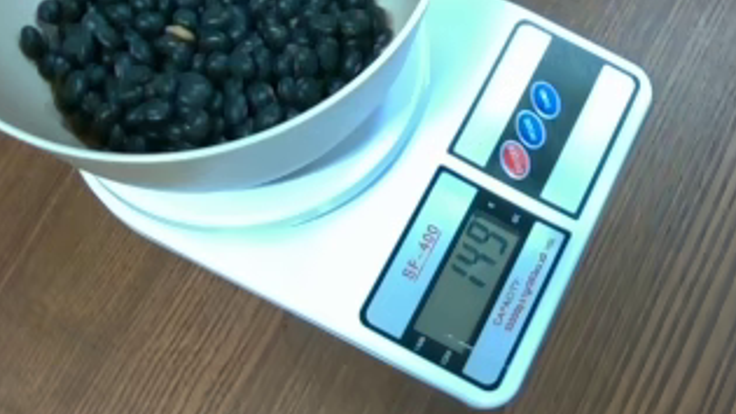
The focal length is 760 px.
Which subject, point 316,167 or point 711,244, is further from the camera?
point 711,244

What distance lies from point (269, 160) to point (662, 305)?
0.17 metres

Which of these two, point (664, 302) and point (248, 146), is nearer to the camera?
point (248, 146)

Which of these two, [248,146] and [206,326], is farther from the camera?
[206,326]

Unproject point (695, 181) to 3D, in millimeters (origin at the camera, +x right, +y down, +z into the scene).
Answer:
(134, -10, 307)

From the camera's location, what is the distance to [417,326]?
269 millimetres

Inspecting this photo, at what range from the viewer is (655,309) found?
0.29m

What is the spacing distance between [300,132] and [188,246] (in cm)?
9.3

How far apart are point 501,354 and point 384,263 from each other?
0.05m

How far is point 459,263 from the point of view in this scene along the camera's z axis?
277mm

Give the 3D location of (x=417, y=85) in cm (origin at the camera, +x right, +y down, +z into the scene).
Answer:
(1.9, -4.5, 28.9)

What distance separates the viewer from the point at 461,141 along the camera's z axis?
0.960 feet

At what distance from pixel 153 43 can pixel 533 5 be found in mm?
166

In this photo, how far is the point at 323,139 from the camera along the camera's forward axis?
0.23 metres

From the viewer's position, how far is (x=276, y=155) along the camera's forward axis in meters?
0.22

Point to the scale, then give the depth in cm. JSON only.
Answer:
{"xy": [344, 251], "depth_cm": 27.7}

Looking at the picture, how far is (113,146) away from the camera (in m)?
0.26

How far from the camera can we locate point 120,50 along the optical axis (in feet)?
0.89
